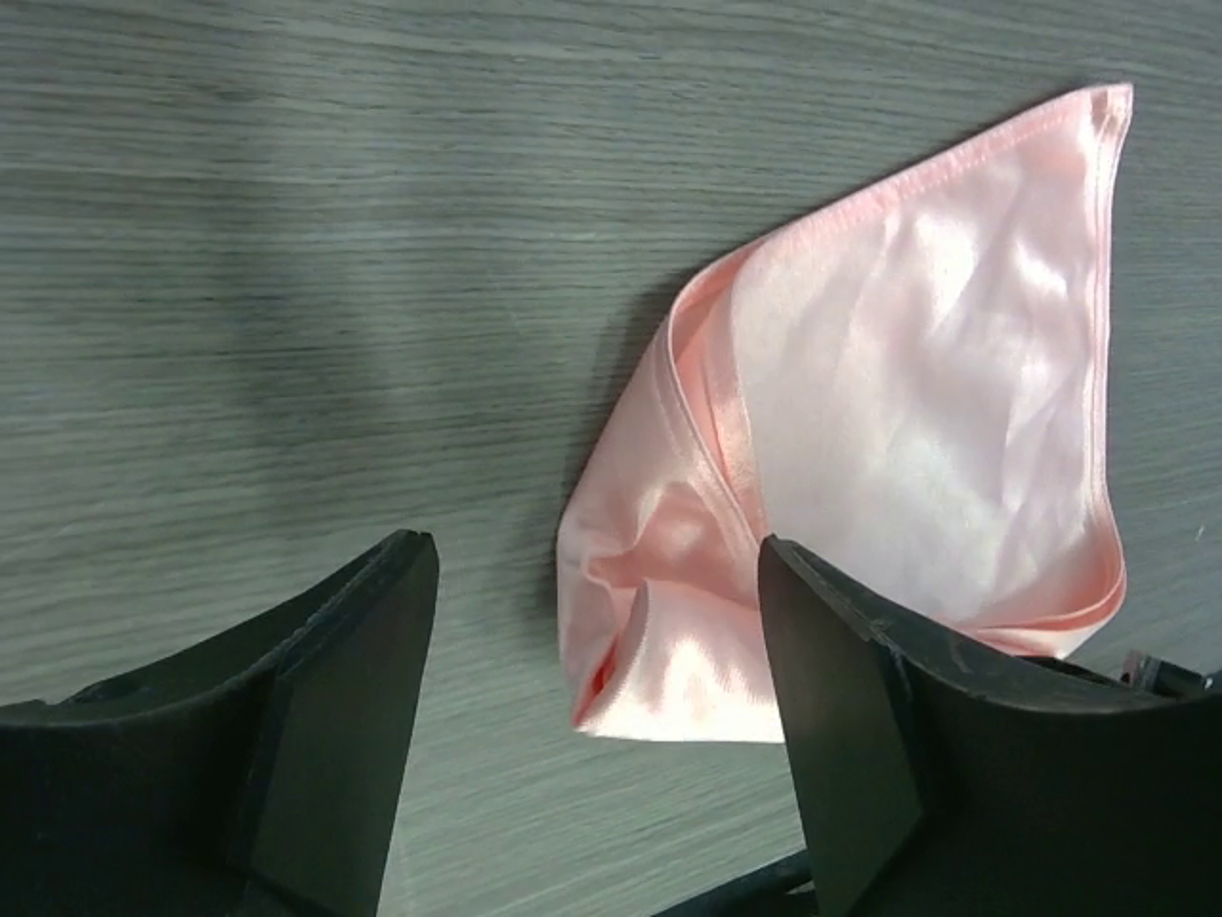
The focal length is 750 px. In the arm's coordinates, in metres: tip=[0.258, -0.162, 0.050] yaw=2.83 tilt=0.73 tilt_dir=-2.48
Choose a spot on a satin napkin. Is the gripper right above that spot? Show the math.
Satin napkin: pixel (917, 363)
Spot straight below the gripper: (519, 492)
Offset right in the image ≈ 0.131 m
Offset up in the image ≈ 0.023 m
Image right, in the arm's axes = (cos(yaw), sin(yaw)) = (cos(2.83), sin(2.83)) = (-0.952, 0.307)
Image up, in the arm's axes = (-sin(yaw), cos(yaw)) = (-0.307, -0.952)
Move = offset right × image right + offset up × image up = 0.131 × (-0.952, 0.307) + 0.023 × (-0.307, -0.952) = (-0.132, 0.018) m
Goal = tip + move = (0.258, -0.162) + (-0.132, 0.018) = (0.126, -0.144) m
Length of the move = √((-0.132)² + 0.018²) = 0.133 m
Lined up (within 0.02 m)? 0.133 ≥ 0.02, so no
